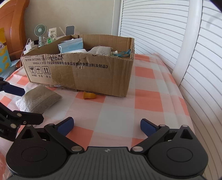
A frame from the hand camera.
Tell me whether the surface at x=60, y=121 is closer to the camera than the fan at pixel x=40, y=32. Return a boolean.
true

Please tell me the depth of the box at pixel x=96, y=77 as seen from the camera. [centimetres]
16.8 cm

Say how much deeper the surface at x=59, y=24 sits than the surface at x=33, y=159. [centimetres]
65.4 cm

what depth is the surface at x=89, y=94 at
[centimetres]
18.8 cm

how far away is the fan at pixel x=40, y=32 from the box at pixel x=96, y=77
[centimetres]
76.2 cm

